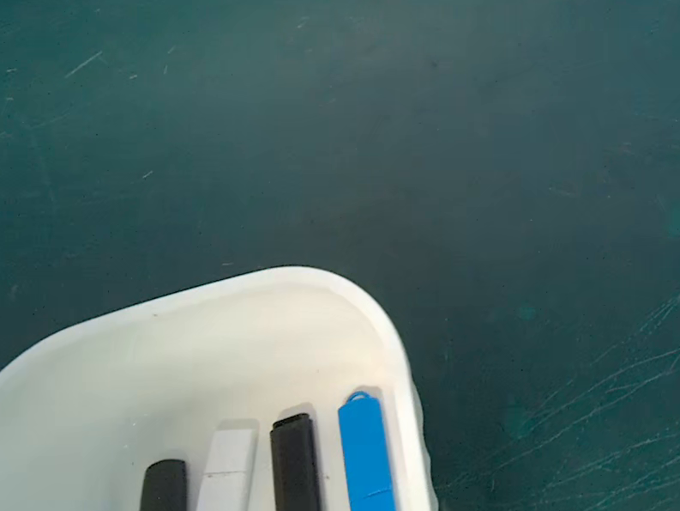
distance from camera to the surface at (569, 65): 12 inches
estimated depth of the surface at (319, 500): 10 inches
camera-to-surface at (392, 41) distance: 14 inches
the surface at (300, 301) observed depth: 9 inches
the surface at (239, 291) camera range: 9 inches
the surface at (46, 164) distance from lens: 16 inches
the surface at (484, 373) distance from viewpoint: 10 inches
